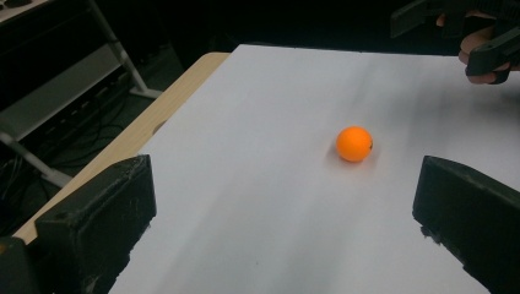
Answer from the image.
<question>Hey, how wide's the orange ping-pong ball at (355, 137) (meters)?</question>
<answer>0.038m</answer>
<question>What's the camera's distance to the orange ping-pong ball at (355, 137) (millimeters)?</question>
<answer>292mm</answer>
